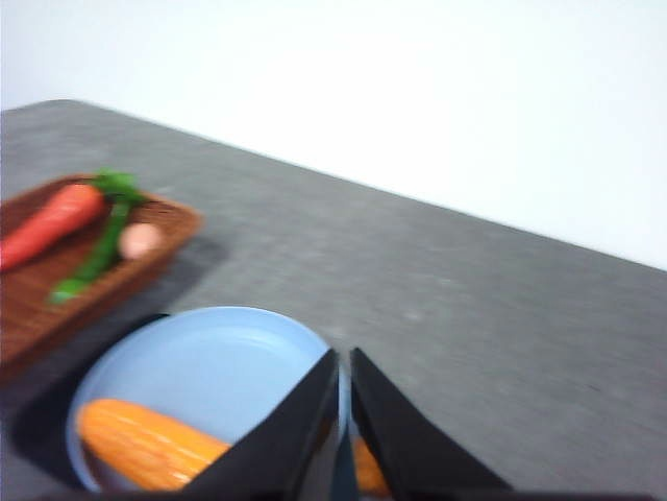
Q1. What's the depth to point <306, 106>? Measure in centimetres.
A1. Approximately 76.9 cm

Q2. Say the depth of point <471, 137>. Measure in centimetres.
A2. Approximately 68.4 cm

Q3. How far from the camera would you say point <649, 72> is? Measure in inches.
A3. Approximately 22.1 in

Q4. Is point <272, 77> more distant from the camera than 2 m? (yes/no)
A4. No

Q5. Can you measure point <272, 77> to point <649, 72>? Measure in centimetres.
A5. Approximately 52.8 cm

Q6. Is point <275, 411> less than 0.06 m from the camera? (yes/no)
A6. No

